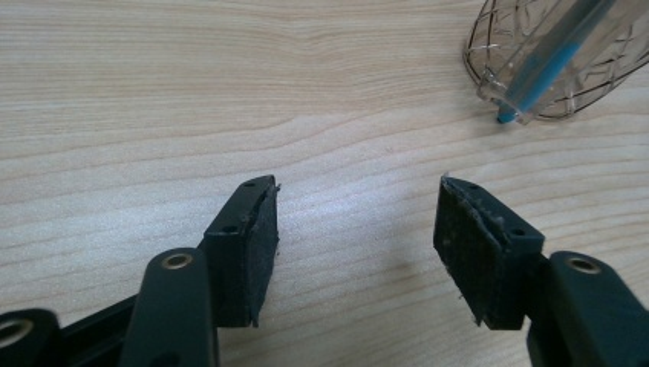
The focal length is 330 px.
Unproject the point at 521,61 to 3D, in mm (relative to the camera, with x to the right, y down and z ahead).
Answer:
(77, -48, 129)

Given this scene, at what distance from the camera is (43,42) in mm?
130

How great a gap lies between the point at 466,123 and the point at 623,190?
0.077 meters

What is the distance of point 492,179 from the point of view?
0.452 ft

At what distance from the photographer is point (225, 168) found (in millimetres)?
117

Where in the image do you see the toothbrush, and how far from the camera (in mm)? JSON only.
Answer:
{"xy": [547, 69], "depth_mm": 120}

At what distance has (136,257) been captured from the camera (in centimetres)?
9.7

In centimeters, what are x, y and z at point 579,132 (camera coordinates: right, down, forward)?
(12.6, -2.6, 16.3)

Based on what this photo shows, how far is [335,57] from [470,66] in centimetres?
7.2

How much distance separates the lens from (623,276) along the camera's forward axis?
4.97 inches

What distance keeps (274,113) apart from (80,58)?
0.079 m

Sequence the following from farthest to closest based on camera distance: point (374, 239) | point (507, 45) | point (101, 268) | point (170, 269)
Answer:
point (507, 45) → point (374, 239) → point (101, 268) → point (170, 269)

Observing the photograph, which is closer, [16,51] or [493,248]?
[493,248]

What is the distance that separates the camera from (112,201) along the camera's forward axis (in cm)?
10.4

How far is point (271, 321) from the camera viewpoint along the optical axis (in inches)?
3.77

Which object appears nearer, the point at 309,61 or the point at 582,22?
the point at 582,22

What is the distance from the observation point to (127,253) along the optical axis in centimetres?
9.8

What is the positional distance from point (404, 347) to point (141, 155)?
106 mm
